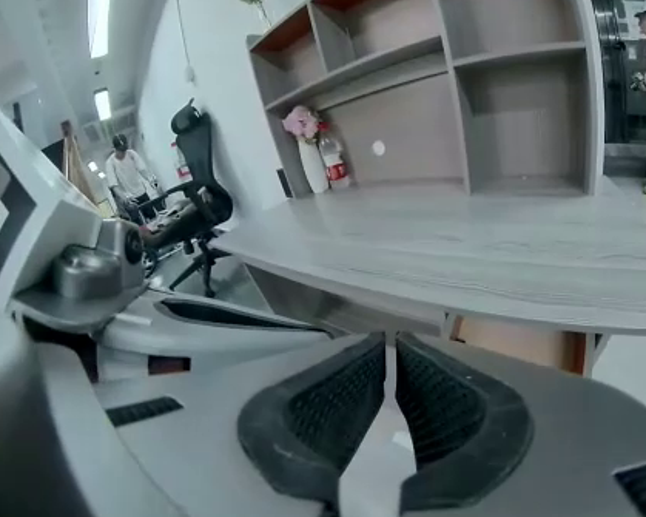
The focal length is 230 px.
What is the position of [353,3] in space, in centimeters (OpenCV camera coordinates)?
(3.1, -67.3, 40.6)

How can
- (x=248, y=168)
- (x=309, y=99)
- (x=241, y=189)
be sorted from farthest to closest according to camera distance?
(x=241, y=189), (x=248, y=168), (x=309, y=99)

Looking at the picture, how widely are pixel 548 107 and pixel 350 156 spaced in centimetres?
59.8

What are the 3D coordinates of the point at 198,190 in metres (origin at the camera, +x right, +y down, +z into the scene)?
(-0.820, -0.404, 1.452)

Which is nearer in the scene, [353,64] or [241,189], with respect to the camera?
[353,64]

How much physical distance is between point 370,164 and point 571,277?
2.118 feet

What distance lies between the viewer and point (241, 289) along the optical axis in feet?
4.696

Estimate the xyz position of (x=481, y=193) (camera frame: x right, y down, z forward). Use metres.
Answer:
(0.323, -0.128, 0.390)

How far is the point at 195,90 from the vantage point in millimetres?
1318

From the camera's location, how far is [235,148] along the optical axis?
4.224 ft

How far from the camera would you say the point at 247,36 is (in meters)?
0.574

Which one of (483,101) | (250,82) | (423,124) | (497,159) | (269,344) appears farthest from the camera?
(250,82)

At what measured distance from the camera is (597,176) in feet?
0.681

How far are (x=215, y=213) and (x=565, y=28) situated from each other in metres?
1.676

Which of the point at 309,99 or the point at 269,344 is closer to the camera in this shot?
the point at 269,344

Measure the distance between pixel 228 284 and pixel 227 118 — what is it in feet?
3.250

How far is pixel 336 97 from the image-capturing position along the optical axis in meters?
0.619

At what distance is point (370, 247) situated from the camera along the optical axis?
0.373m

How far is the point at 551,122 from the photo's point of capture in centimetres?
28.3

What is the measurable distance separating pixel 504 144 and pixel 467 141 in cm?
12.4

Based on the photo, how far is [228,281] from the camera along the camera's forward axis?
1.563 meters

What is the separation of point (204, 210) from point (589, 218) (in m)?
1.545

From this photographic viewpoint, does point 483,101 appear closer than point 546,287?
No
